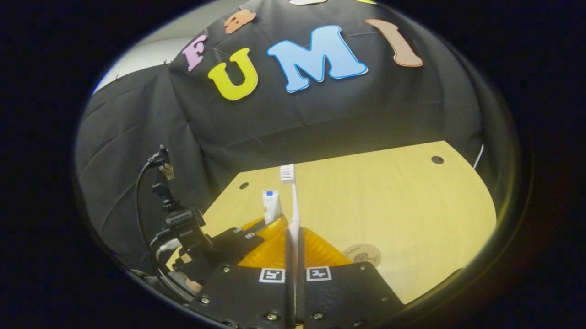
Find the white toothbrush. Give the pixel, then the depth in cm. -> (296, 217), 14.9 cm
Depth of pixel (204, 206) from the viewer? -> Approximately 87.7 cm.
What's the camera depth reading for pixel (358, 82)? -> Approximately 41.7 cm.
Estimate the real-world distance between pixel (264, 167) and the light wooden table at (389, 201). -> Approximately 67.9 cm.
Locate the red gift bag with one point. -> Red gift bag not found.
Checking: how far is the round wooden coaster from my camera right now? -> Approximately 23.2 cm.
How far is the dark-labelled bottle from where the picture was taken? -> No dark-labelled bottle visible.
